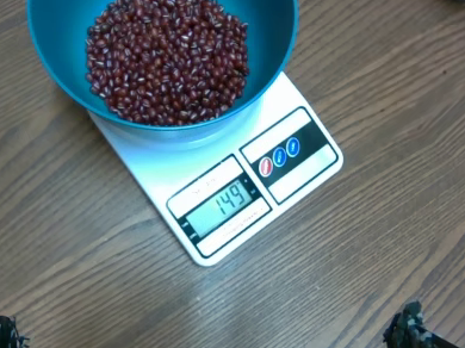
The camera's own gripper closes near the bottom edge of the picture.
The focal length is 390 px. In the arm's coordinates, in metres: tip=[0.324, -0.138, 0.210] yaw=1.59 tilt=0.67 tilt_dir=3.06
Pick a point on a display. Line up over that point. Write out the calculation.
Display: at (225, 203)
Spot straight below the gripper: (185, 301)
Error right in the image ≈ 0.029 m
Error up in the image ≈ 0.076 m
Image right, in the arm's axes = (cos(yaw), sin(yaw)) = (cos(1.59), sin(1.59)) = (-0.019, 1.000)
Image up, in the arm's axes = (-sin(yaw), cos(yaw)) = (-1.000, -0.019)
Move = error right × image right + error up × image up = 0.029 × (-0.019, 1.000) + 0.076 × (-1.000, -0.019) = (-0.077, 0.028) m
Target = tip + move = (0.324, -0.138) + (-0.077, 0.028) = (0.247, -0.110) m
Length of the move = √((-0.077)² + 0.028²) = 0.082 m
Lined up already (within 0.02 m)? 0.082 ≥ 0.02, so no
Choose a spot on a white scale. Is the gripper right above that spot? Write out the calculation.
White scale: at (223, 178)
Spot straight below the gripper: (185, 301)
Error right in the image ≈ 0.027 m
Error up in the image ≈ 0.096 m
Image right, in the arm's axes = (cos(yaw), sin(yaw)) = (cos(1.59), sin(1.59)) = (-0.019, 1.000)
Image up, in the arm's axes = (-sin(yaw), cos(yaw)) = (-1.000, -0.019)
Move = error right × image right + error up × image up = 0.027 × (-0.019, 1.000) + 0.096 × (-1.000, -0.019) = (-0.097, 0.025) m
Target = tip + move = (0.324, -0.138) + (-0.097, 0.025) = (0.227, -0.113) m
Length of the move = √((-0.097)² + 0.025²) = 0.100 m
Lined up (within 0.02 m)? 0.100 ≥ 0.02, so no
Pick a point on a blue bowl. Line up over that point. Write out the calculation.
Blue bowl: at (64, 8)
Spot straight below the gripper: (185, 301)
Error right in the image ≈ -0.088 m
Error up in the image ≈ 0.197 m
Image right, in the arm's axes = (cos(yaw), sin(yaw)) = (cos(1.59), sin(1.59)) = (-0.019, 1.000)
Image up, in the arm's axes = (-sin(yaw), cos(yaw)) = (-1.000, -0.019)
Move = error right × image right + error up × image up = -0.088 × (-0.019, 1.000) + 0.197 × (-1.000, -0.019) = (-0.195, -0.092) m
Target = tip + move = (0.324, -0.138) + (-0.195, -0.092) = (0.129, -0.230) m
Length of the move = √((-0.195)² + (-0.092)²) = 0.216 m
Lined up already (within 0.02 m)? 0.216 ≥ 0.02, so no
